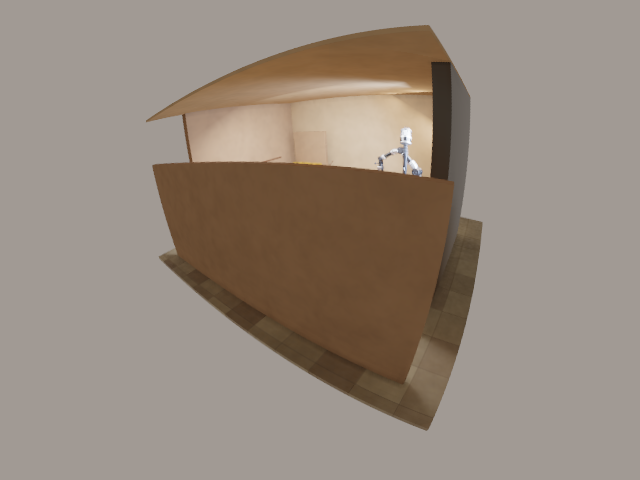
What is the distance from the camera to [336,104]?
4.149 metres

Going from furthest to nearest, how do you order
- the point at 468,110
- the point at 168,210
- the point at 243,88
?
the point at 168,210, the point at 468,110, the point at 243,88

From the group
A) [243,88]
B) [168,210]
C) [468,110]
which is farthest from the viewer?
[168,210]

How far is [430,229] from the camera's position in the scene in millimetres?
1092

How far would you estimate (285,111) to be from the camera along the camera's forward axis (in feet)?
15.437

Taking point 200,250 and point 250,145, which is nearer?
point 200,250

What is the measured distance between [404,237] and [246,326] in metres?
1.920

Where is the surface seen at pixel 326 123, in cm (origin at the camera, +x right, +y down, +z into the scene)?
(12.6, -226.6, 445.9)

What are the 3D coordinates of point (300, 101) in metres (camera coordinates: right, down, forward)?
(-0.399, -2.836, 4.523)

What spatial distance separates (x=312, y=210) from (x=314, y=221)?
0.236 feet

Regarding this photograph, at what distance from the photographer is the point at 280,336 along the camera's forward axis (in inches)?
89.38

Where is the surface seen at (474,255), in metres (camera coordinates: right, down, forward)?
(2.327, 0.233, 3.232)

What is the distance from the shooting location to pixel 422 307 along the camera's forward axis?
1297 millimetres

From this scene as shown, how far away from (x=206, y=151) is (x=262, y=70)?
103.17 inches

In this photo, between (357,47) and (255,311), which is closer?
(357,47)

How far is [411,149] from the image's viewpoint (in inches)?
146.99

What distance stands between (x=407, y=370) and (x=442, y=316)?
38.20 inches

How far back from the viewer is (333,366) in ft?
6.343

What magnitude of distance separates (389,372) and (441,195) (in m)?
1.444

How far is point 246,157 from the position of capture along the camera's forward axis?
427.4 cm

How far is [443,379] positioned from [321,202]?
173.3 cm

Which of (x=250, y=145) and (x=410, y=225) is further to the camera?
(x=250, y=145)

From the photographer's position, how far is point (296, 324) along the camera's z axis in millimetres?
2219
